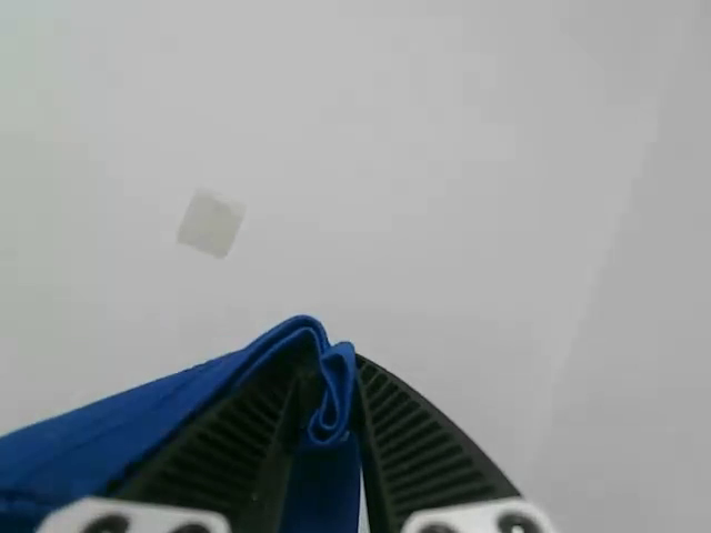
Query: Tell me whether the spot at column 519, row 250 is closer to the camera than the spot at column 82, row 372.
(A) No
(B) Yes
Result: (A) No
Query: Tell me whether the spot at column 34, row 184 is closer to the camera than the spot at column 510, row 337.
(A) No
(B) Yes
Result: (B) Yes
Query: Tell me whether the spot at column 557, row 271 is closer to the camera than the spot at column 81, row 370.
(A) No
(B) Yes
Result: (A) No
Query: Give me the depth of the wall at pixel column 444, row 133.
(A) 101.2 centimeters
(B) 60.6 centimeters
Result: (B) 60.6 centimeters
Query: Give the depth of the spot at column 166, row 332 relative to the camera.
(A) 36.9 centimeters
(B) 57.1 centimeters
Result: (B) 57.1 centimeters
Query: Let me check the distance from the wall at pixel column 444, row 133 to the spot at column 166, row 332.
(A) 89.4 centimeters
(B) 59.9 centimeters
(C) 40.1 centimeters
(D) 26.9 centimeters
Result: (C) 40.1 centimeters
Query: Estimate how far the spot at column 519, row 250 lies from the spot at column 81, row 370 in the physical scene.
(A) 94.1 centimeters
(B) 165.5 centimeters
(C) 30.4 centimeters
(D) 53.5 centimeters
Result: (D) 53.5 centimeters
